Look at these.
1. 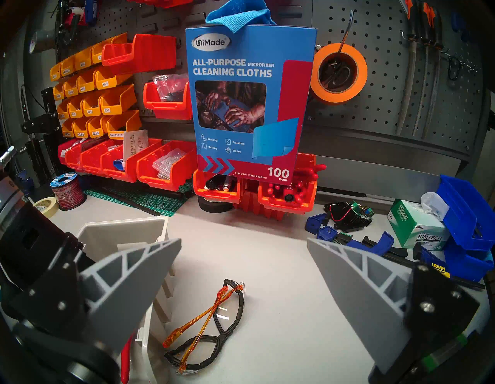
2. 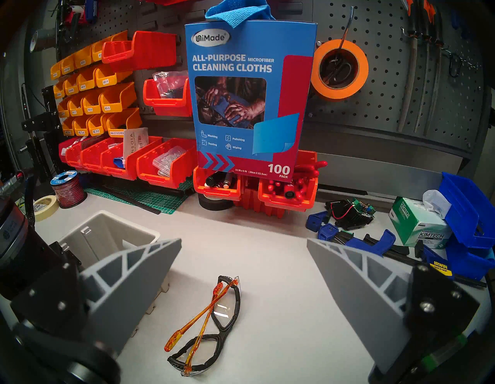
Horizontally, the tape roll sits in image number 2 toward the right.
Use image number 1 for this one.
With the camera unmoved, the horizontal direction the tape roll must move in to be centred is left.
